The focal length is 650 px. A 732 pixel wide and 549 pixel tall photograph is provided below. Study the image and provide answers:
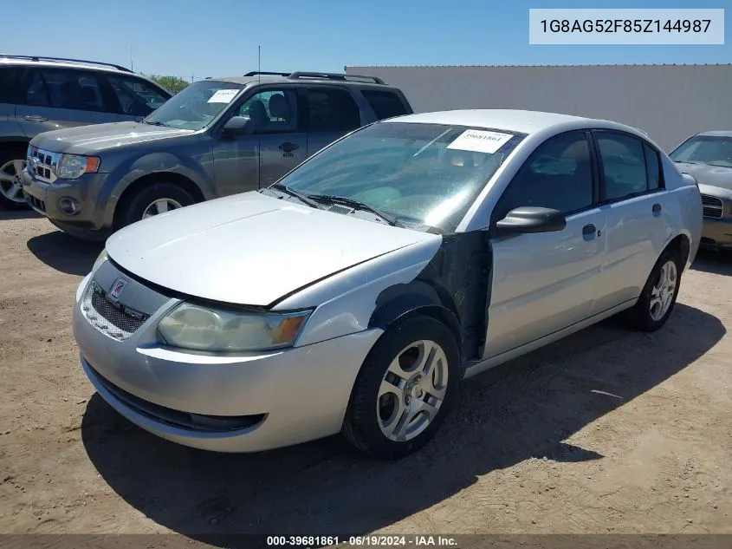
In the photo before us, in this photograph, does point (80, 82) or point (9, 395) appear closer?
point (9, 395)

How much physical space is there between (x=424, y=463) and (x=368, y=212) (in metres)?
1.33

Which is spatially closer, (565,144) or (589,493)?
(589,493)

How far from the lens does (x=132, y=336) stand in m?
2.73

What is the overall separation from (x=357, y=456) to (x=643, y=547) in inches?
51.1

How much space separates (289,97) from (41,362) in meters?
4.16

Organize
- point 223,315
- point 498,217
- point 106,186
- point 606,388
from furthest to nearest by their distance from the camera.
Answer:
point 106,186
point 606,388
point 498,217
point 223,315

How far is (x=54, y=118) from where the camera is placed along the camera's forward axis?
845 centimetres

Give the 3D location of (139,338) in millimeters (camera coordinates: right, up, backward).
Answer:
(-946, -267, -2697)

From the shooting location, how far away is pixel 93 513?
2.65m

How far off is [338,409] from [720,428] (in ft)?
7.57

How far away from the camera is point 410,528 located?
2.65m

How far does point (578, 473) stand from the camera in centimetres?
313

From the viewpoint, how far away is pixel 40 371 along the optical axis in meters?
3.85

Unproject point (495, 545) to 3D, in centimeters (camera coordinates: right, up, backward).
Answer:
(52, -109, -261)

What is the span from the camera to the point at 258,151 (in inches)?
268

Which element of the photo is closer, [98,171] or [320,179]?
[320,179]

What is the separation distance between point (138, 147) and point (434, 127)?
3.30m

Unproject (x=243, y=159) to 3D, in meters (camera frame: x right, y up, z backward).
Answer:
(-1.27, 1.19, -6.71)

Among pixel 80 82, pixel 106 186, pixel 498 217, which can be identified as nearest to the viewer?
pixel 498 217

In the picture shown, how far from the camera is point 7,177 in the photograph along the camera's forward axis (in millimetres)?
8312

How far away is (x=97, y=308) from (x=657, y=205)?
3783 millimetres

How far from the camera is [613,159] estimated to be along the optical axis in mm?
4410
